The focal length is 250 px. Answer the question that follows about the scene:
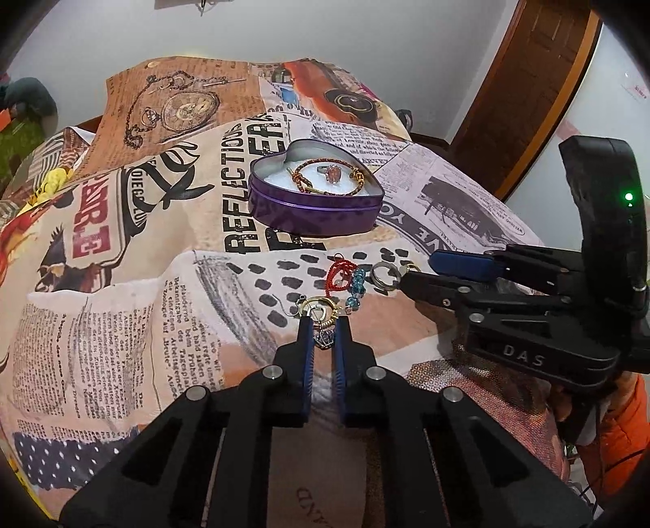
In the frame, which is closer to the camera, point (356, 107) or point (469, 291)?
point (469, 291)

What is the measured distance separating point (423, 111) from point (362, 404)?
2122mm

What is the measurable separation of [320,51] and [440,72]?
0.93m

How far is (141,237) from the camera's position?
151 millimetres

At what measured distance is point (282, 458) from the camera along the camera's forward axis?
0.244ft

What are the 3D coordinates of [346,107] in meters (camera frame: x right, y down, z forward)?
(0.055, -0.408, 0.568)

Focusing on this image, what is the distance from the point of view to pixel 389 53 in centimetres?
112.7

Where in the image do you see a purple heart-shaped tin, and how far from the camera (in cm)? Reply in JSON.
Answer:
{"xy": [313, 213], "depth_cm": 16.5}

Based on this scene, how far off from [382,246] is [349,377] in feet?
0.40

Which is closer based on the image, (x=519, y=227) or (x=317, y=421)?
(x=317, y=421)

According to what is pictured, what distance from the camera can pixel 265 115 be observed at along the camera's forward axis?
33.5 centimetres

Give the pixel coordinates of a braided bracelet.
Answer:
(325,191)

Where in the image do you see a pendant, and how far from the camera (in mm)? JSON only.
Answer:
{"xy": [325, 337], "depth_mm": 124}

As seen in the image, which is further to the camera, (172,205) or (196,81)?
(196,81)

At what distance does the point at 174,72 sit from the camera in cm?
36.5

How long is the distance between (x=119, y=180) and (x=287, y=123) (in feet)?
0.66

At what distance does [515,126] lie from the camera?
1211mm

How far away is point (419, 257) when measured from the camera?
0.18m

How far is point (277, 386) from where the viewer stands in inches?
2.87

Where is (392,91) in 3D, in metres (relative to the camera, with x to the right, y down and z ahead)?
(0.463, -1.186, 1.403)

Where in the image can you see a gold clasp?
(410, 267)
